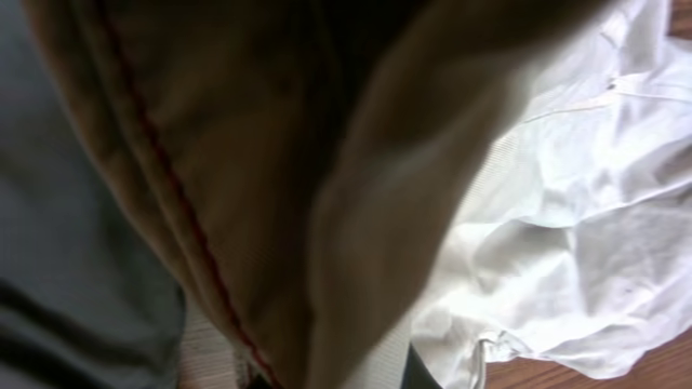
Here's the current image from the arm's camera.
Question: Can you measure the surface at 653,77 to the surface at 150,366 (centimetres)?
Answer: Roughly 35.7 centimetres.

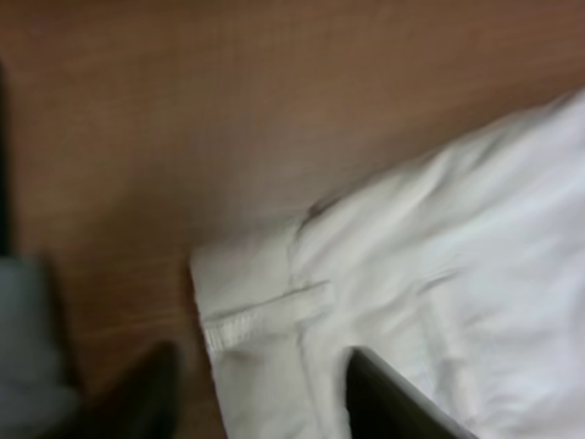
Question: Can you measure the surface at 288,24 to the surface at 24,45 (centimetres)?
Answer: Roughly 13.0 centimetres.

